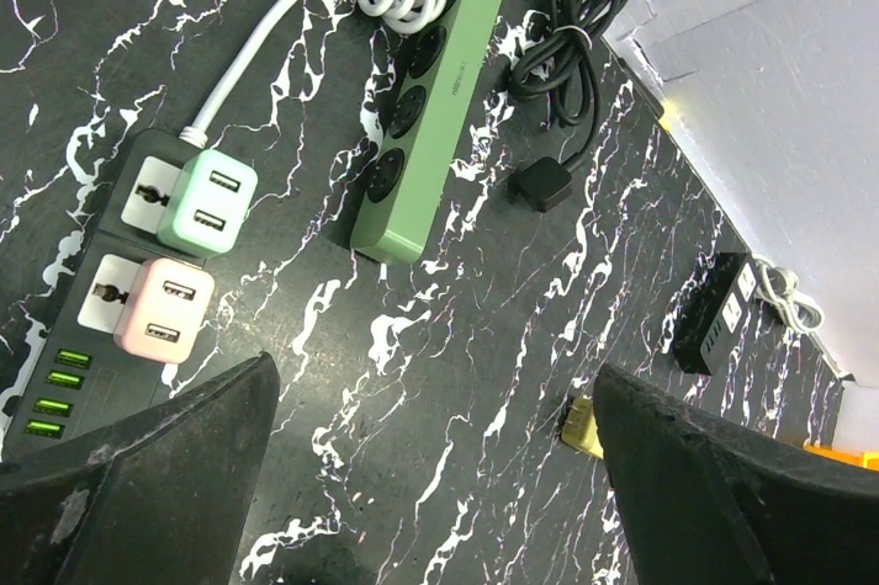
Q1. The green power strip is the target. Does the plug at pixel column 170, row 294 need to go farther from the camera or closer to it to reach it? Answer with one word.
A1. farther

Q2. Toward the plug: must the green power strip shift left or right in the frame?
A2. left

Q3. For the green power strip to reach the plug, which vertical direction in the image does it need to move?
A3. down

